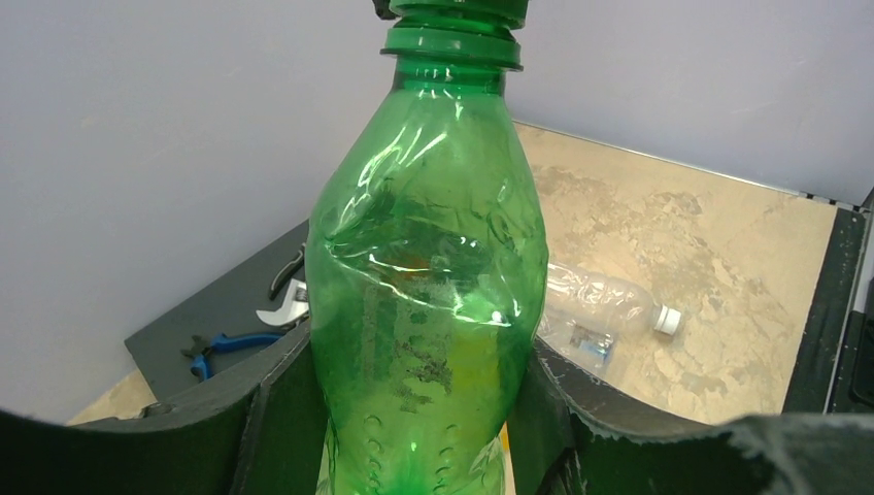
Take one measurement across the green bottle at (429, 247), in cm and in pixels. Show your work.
Actual span: about 5.5 cm
Endpoints: (307, 247), (546, 247)
Span in pixels = 546 - 307 = 239 px
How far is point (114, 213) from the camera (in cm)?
53.8
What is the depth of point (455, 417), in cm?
10.1
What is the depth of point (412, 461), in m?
0.105
